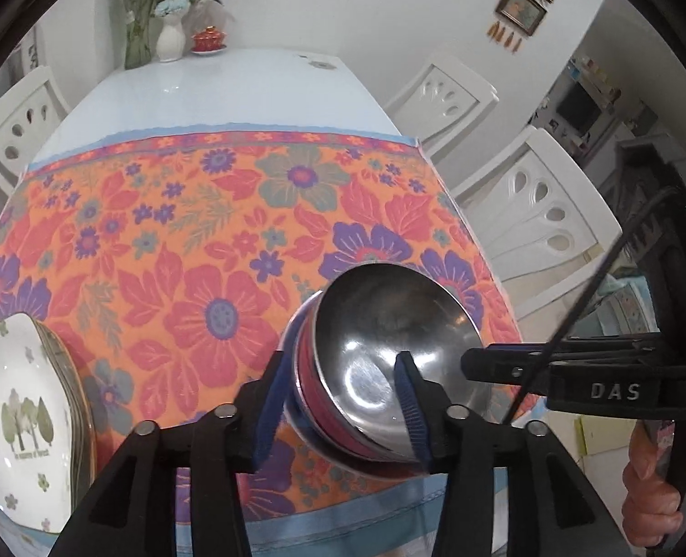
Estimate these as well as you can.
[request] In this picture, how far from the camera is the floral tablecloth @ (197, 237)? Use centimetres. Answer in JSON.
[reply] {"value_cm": 25.5}
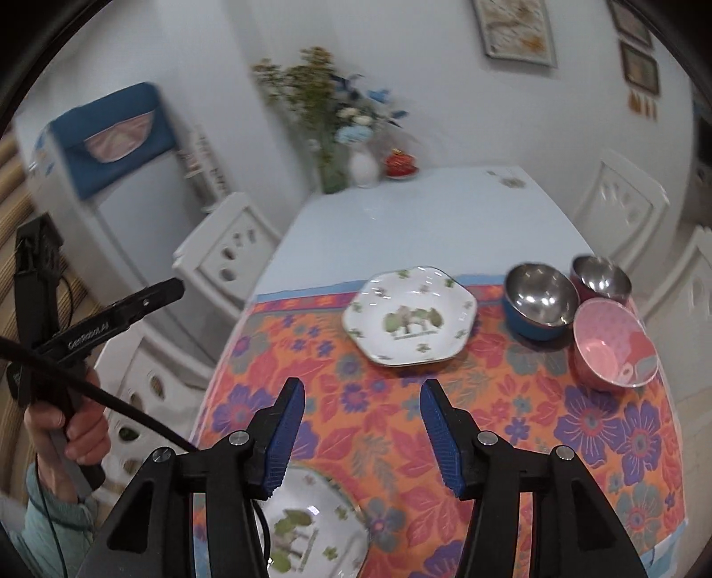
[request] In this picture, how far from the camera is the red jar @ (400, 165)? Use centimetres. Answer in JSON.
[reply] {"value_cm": 78.0}
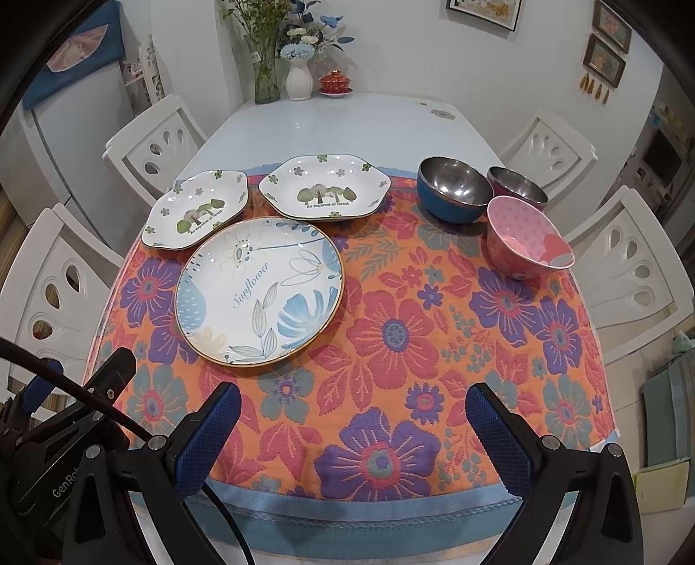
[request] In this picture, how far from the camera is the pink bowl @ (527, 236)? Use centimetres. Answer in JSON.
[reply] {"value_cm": 34.7}
